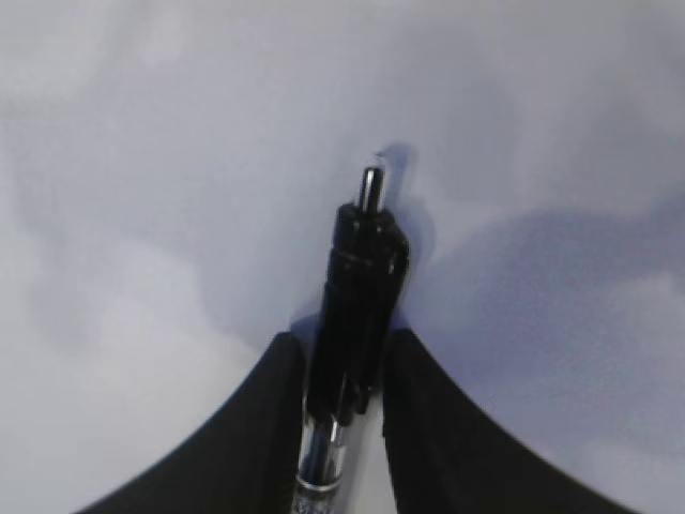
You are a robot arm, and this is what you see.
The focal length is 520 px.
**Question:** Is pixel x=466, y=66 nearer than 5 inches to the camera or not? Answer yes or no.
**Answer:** yes

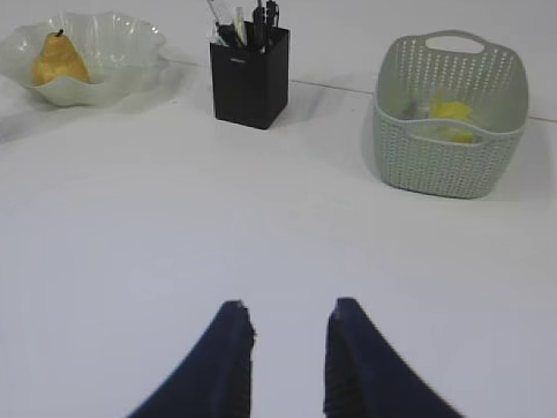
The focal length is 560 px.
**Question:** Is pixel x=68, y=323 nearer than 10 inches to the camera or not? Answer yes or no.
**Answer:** no

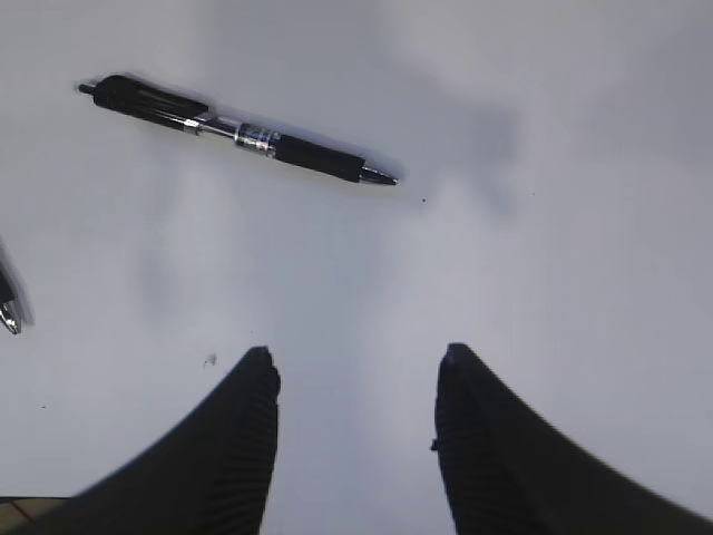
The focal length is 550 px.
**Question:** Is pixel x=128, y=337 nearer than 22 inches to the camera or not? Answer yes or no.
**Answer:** yes

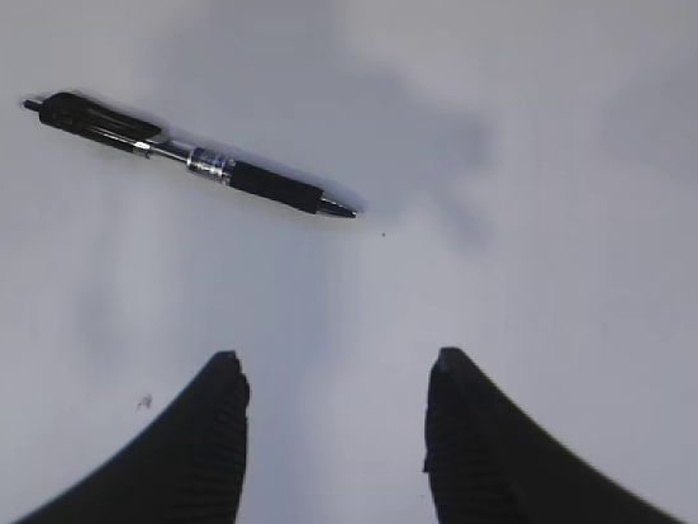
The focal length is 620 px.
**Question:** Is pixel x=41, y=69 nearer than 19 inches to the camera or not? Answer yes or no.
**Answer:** yes

